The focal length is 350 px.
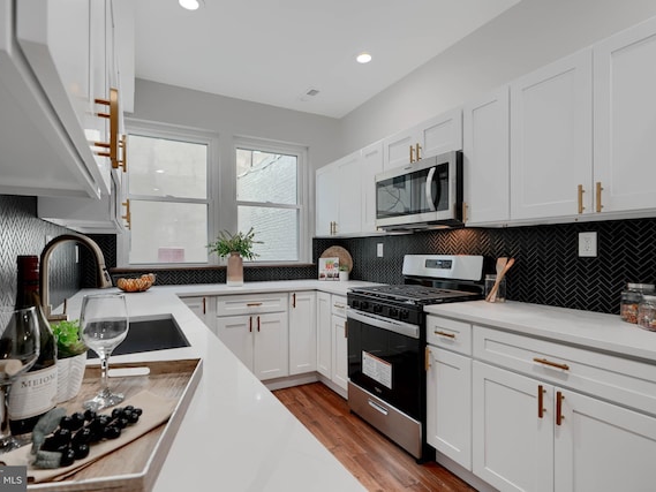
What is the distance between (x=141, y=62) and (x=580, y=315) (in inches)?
137

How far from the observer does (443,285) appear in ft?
8.58

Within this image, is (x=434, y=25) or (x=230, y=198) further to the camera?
(x=230, y=198)

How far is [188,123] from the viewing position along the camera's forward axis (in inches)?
130

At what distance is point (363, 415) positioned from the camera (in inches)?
97.6

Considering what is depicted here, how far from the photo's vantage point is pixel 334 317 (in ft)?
9.71

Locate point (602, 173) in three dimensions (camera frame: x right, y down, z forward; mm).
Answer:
(1192, -317, 1579)

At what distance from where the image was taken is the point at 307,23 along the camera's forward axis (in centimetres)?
241

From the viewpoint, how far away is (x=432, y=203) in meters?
2.29

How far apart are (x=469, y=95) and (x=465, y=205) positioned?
98 cm

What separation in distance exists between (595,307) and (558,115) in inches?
39.2

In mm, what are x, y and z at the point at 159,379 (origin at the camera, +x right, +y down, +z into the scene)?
(-406, 322, 835)

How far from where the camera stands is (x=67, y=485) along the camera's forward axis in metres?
0.43

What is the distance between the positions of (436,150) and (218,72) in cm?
199

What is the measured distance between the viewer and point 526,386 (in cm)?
154

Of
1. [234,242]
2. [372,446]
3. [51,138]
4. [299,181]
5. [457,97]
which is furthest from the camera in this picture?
[299,181]

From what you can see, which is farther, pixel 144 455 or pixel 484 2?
pixel 484 2

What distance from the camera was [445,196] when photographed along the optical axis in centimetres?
224

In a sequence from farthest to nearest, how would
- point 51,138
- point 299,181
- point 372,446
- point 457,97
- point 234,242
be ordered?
point 299,181
point 234,242
point 457,97
point 372,446
point 51,138

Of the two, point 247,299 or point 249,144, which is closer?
point 247,299

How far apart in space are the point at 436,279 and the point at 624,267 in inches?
43.5

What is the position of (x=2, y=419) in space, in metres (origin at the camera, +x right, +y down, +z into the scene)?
(-0.51, 0.27, 0.54)

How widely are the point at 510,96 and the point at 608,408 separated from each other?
5.07 feet
